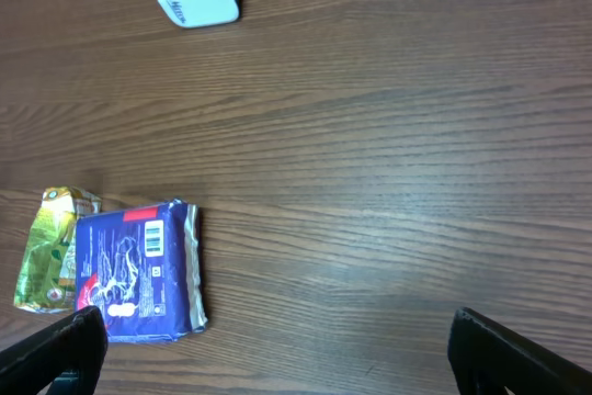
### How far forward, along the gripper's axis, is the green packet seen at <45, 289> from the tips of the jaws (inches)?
9.1 inches.

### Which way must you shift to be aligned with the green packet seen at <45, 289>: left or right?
Left.

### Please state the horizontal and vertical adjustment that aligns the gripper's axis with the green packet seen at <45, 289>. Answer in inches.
9.9 inches left; 7.1 inches down.

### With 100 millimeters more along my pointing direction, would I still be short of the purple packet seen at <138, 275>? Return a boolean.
True

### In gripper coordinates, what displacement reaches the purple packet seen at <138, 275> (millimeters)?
128 millimeters left; 133 millimeters down; 196 millimeters forward.

